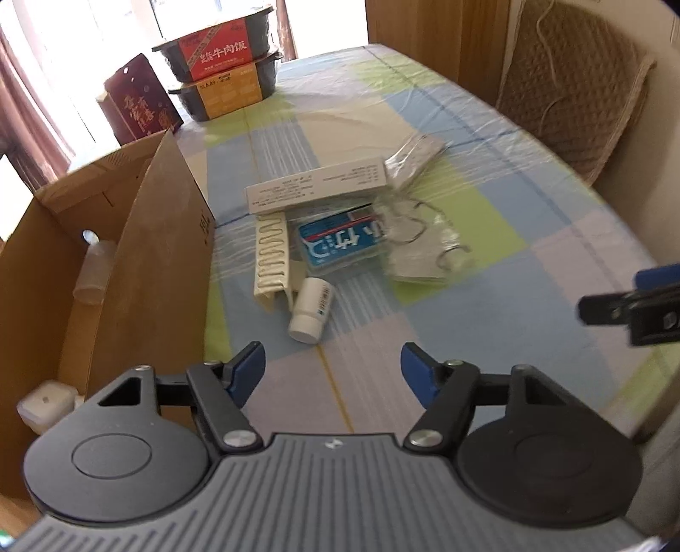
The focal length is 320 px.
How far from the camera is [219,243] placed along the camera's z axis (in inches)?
12.46

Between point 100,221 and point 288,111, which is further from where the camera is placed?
point 288,111

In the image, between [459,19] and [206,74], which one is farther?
[459,19]

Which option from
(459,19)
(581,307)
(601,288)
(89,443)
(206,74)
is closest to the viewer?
(89,443)

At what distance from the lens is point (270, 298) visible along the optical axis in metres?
0.234

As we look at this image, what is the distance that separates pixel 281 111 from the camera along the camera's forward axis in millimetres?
459

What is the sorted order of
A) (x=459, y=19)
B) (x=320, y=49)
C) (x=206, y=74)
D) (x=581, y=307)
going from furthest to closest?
(x=320, y=49) > (x=459, y=19) > (x=206, y=74) > (x=581, y=307)

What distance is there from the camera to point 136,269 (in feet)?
0.549

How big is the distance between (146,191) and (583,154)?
2.919ft

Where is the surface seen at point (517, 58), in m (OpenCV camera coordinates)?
(0.524, -0.611, 0.637)

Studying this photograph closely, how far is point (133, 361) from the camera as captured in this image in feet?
0.480

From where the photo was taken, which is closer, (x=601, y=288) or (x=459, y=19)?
(x=601, y=288)

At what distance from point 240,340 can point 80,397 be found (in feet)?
0.582

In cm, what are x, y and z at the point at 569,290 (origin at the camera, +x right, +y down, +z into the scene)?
(22.1, 1.8, 23.7)

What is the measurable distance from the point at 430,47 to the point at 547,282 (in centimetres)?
75.4

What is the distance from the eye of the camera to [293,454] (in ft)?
0.175

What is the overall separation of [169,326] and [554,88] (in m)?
0.946

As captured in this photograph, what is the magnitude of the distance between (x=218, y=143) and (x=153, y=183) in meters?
0.264

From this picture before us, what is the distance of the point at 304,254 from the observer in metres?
0.260

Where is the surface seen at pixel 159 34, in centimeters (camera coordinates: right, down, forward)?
(-86.6, -117.5, 105.2)

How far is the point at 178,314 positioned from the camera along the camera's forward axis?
0.215 metres

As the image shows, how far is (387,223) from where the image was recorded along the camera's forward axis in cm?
24.2

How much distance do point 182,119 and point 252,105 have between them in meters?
0.133
